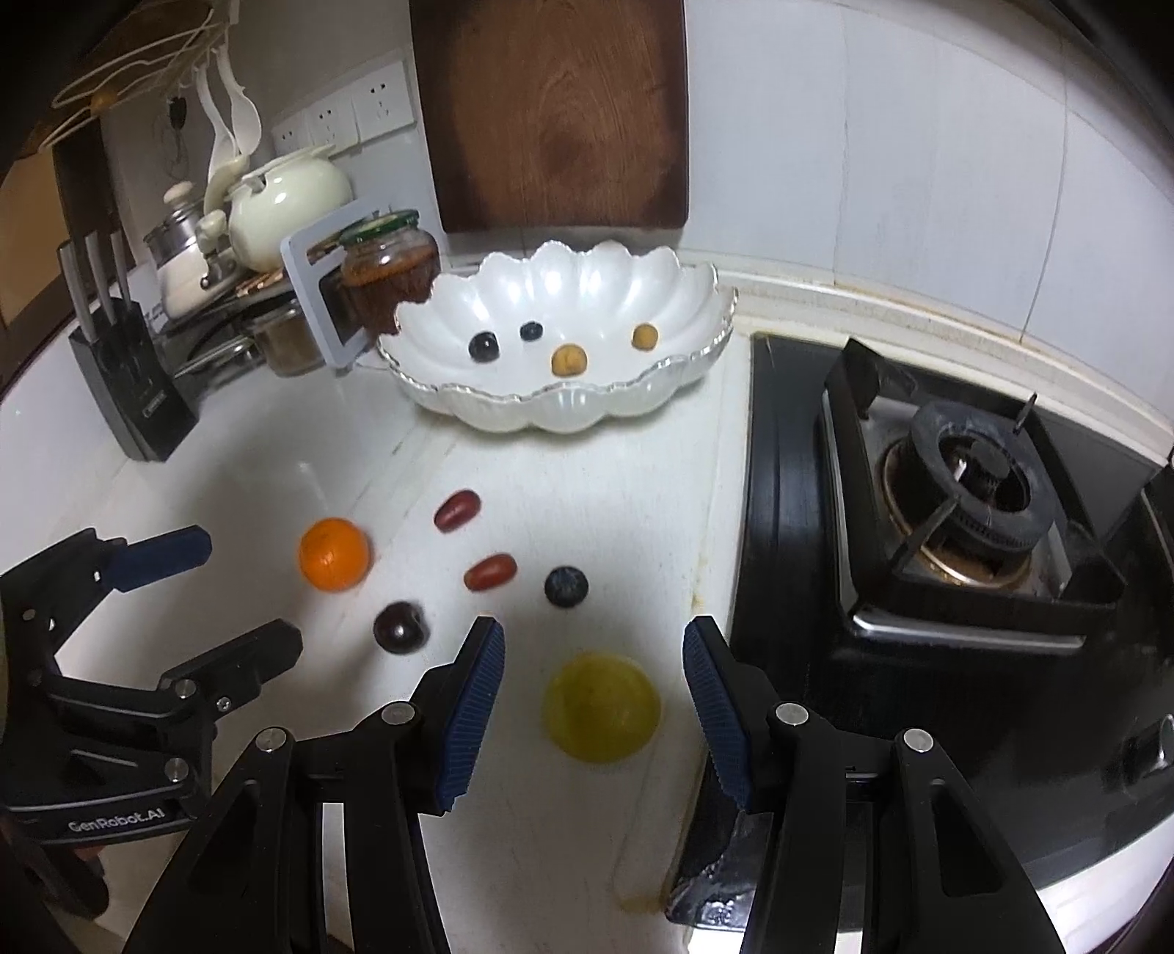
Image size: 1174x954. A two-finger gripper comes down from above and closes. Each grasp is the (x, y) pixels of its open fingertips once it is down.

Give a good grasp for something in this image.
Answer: [[527, 602], [609, 581]]

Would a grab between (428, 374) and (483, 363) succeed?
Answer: No

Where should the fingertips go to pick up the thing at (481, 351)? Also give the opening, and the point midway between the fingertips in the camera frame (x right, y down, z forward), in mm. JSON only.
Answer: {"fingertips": [[456, 362], [513, 346]], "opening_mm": 52, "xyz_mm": [-97, -134, 381]}

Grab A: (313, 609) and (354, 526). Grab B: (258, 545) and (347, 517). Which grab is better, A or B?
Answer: A

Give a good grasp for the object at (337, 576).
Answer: [[305, 602], [381, 531]]

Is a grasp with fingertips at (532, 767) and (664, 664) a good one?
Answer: Yes

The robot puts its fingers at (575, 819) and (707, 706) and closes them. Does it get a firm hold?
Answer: No

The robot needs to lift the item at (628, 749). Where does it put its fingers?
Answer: [[527, 738], [679, 696]]

